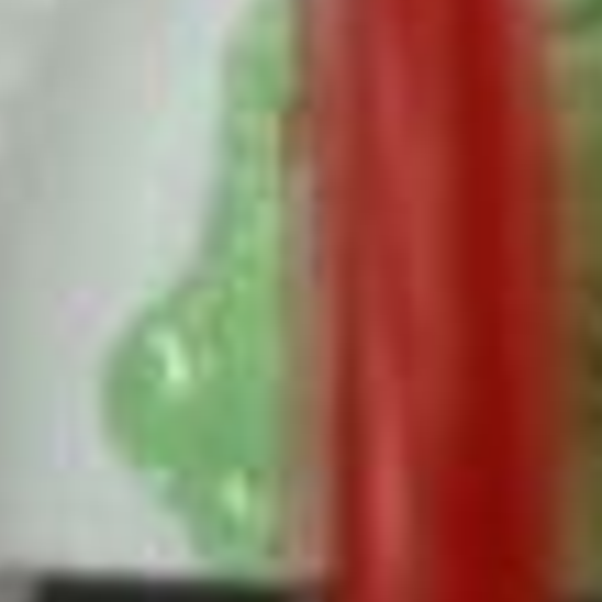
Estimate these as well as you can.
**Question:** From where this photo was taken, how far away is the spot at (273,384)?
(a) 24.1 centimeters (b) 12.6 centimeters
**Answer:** (b)

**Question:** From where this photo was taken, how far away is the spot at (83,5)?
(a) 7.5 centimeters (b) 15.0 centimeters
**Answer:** (b)

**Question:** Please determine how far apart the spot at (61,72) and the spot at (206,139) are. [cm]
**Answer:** 1.4 centimeters.

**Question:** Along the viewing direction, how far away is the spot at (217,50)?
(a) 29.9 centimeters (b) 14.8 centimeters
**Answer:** (b)

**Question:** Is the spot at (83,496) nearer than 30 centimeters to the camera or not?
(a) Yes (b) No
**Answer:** (a)

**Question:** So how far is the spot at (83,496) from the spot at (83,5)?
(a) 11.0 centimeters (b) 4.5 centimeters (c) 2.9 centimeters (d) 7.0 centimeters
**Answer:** (b)

